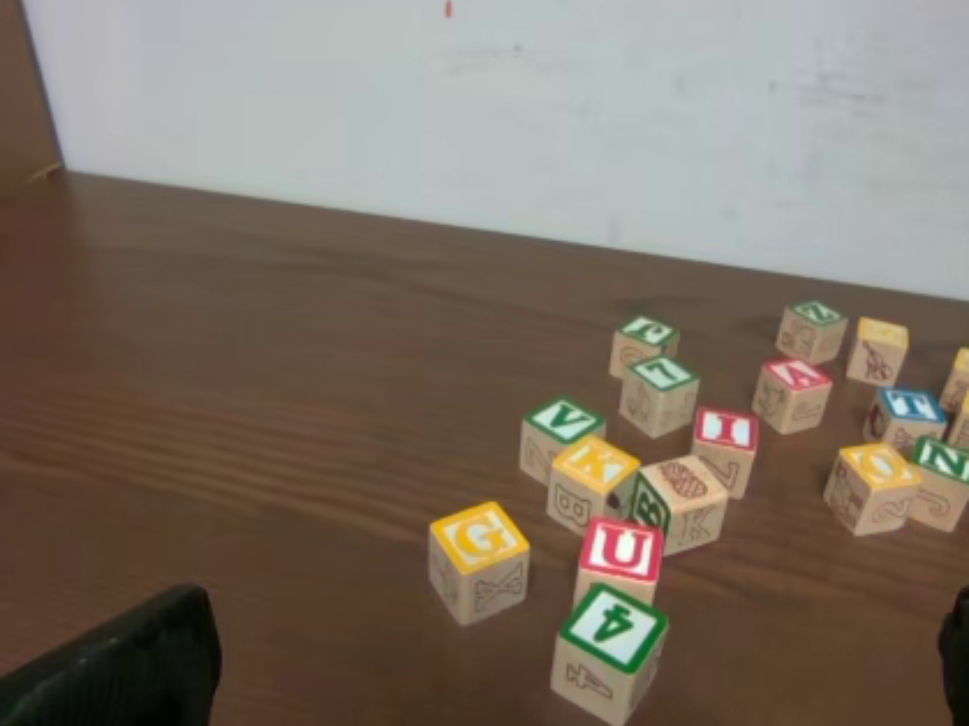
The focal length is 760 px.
1. Tell me the sideways offset of the yellow-faced cube at (x=875, y=482) relative to the end effector. Use a full sentence.
Measured sideways from the fingers, the position of the yellow-faced cube at (x=875, y=482) is 0.137 metres right.
2. Estimate the camera's range to the yellow-faced cube at (x=875, y=482). Tell me briefly.
The depth of the yellow-faced cube at (x=875, y=482) is 0.342 metres.
